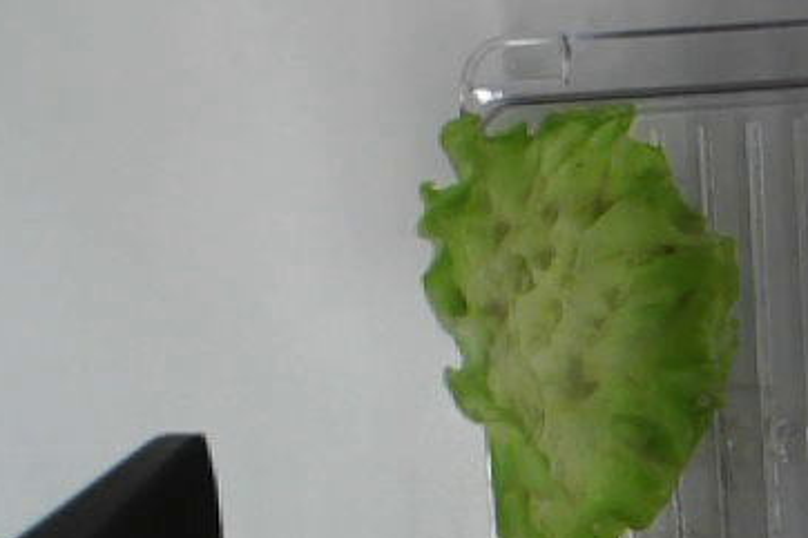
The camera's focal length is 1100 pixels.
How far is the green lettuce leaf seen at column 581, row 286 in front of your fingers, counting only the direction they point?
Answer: 11 centimetres
